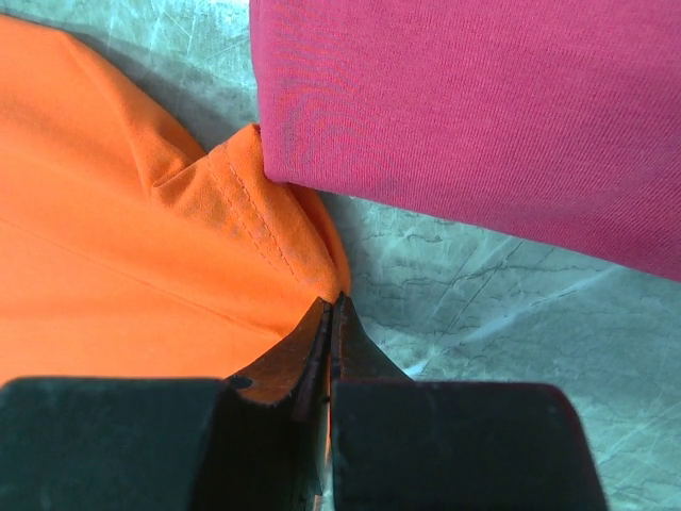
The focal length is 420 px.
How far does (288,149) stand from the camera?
0.355 feet

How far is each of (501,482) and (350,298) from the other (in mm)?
122

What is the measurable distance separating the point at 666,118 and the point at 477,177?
3.4cm

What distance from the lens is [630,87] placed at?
72 mm

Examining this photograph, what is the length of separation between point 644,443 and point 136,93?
205mm

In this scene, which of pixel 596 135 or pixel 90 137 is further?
pixel 90 137

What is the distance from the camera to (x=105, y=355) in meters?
0.220

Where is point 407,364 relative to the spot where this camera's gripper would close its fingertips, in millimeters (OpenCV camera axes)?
(27, 23, 7)

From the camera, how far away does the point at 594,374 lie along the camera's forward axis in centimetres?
13.2

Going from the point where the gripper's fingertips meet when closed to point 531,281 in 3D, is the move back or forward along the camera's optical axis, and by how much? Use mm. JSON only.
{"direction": "back", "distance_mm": 23}

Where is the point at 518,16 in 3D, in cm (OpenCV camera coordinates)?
(3.0, -4.2, 7.4)

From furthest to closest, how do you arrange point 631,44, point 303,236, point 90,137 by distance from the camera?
point 90,137 → point 303,236 → point 631,44

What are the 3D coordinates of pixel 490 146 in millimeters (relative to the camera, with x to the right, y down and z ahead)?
(29, -22, 87)

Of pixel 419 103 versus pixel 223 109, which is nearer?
pixel 419 103

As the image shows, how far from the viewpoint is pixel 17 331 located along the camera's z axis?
9.26 inches

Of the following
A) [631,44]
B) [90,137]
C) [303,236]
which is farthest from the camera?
[90,137]

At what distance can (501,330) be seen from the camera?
137mm

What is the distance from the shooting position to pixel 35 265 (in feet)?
0.668

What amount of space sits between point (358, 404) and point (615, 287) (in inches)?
4.50

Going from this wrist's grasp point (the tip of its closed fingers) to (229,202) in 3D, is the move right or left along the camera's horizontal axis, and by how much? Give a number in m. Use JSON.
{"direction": "left", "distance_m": 0.031}

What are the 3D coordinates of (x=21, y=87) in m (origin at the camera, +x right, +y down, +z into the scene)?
(-0.124, -0.063, 0.157)

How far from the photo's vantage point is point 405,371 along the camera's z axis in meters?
0.158

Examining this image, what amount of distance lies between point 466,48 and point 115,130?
12.7cm

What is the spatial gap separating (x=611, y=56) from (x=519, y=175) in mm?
26

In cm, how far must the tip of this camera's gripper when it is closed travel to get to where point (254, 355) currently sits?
5.3

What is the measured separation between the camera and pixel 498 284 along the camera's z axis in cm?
13.1
